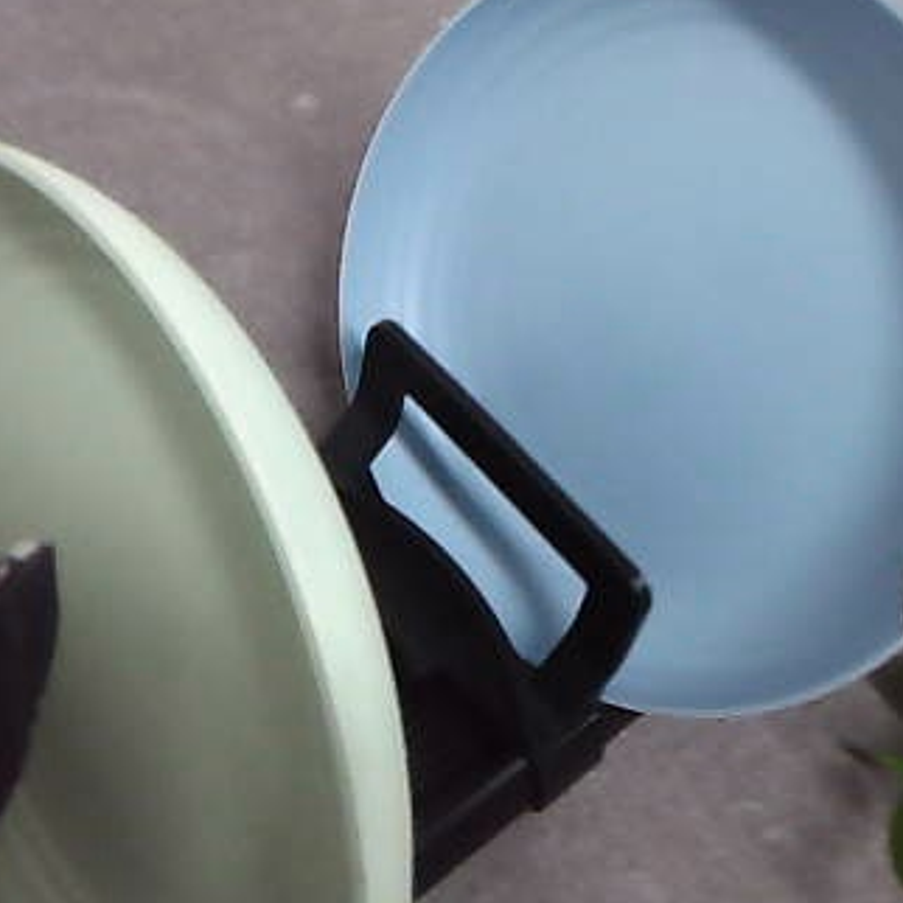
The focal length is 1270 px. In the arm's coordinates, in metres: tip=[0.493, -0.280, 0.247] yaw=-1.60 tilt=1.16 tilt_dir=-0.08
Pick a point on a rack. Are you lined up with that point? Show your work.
Rack: at (601, 637)
Spot straight below the gripper: (430, 896)
Error right in the image ≈ 0.046 m
Error up in the image ≈ 0.097 m
Image right, in the arm's axes = (cos(yaw), sin(yaw)) = (cos(-1.60), sin(-1.60)) = (-0.029, -1.000)
Image up, in the arm's axes = (-sin(yaw), cos(yaw)) = (1.000, -0.029)
Move = error right × image right + error up × image up = 0.046 × (-0.029, -1.000) + 0.097 × (1.000, -0.029) = (0.096, -0.049) m
Target = tip + move = (0.493, -0.280) + (0.096, -0.049) = (0.589, -0.329) m
Length of the move = √(0.096² + (-0.049)²) = 0.108 m
Lined up (within 0.02 m)? 0.108 ≥ 0.02, so no
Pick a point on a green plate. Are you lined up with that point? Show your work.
Green plate: at (54, 494)
Spot straight below the gripper: (430, 896)
Error right in the image ≈ -0.074 m
Error up in the image ≈ 0.076 m
Image right, in the arm's axes = (cos(yaw), sin(yaw)) = (cos(-1.60), sin(-1.60)) = (-0.029, -1.000)
Image up, in the arm's axes = (-sin(yaw), cos(yaw)) = (1.000, -0.029)
Move = error right × image right + error up × image up = -0.074 × (-0.029, -1.000) + 0.076 × (1.000, -0.029) = (0.078, 0.072) m
Target = tip + move = (0.493, -0.280) + (0.078, 0.072) = (0.571, -0.208) m
Length of the move = √(0.078² + 0.072²) = 0.106 m
Lined up (within 0.02 m)? 0.106 ≥ 0.02, so no
